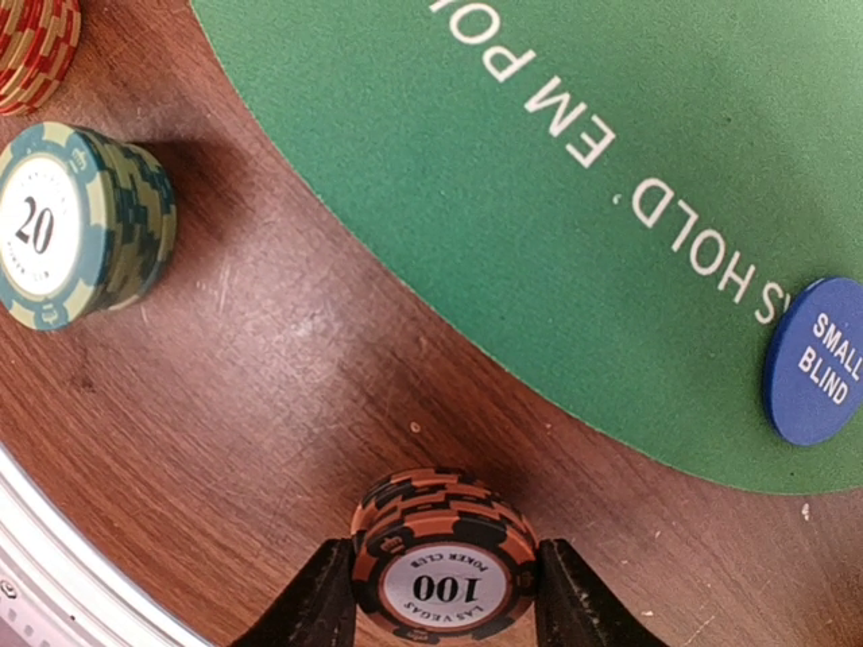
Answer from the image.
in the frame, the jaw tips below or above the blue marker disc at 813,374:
Below.
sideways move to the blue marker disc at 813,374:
Right 10 cm.
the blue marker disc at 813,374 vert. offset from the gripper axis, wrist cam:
Up 4 cm.
